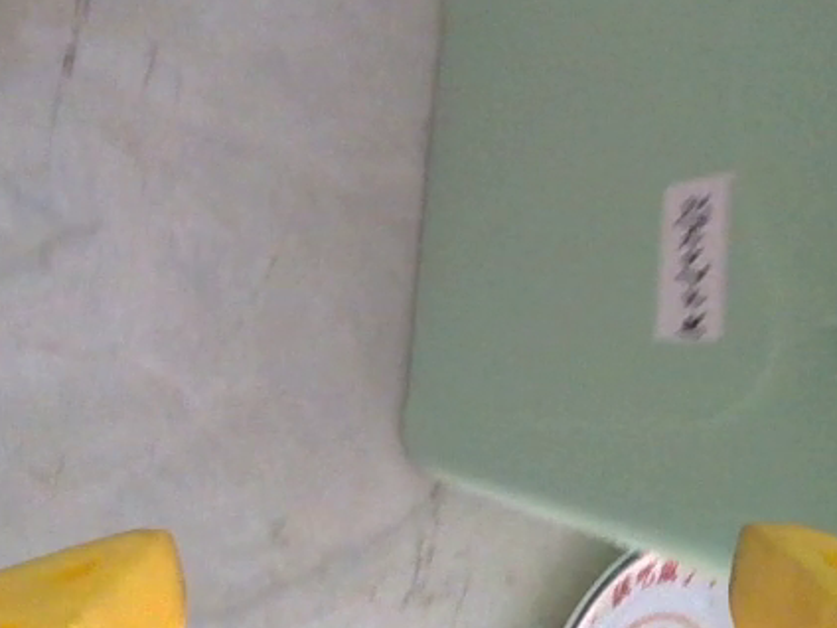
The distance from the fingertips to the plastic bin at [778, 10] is 13.8 centimeters.
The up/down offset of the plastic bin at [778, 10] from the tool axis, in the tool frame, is 5.1 centimeters up.
